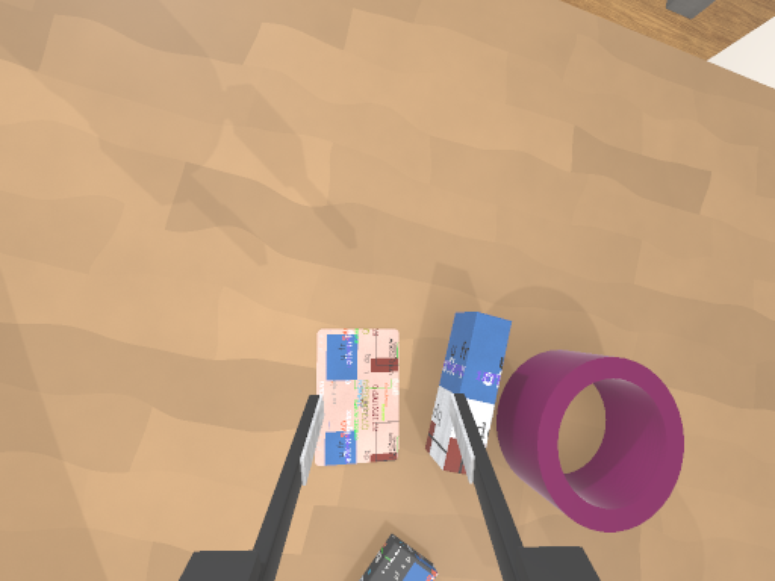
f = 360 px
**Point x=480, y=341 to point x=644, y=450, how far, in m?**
About 0.14 m

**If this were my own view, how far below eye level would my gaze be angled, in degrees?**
About 78°

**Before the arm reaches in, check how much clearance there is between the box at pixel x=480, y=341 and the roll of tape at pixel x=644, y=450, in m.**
About 0.02 m

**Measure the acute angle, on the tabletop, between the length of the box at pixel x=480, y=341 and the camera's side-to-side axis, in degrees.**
About 76°

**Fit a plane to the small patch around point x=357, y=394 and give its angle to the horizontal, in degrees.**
About 0°

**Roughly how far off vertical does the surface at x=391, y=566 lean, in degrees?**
About 89°

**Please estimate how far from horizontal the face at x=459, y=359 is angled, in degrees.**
About 89°

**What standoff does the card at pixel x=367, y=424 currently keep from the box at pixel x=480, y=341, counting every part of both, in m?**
About 0.02 m

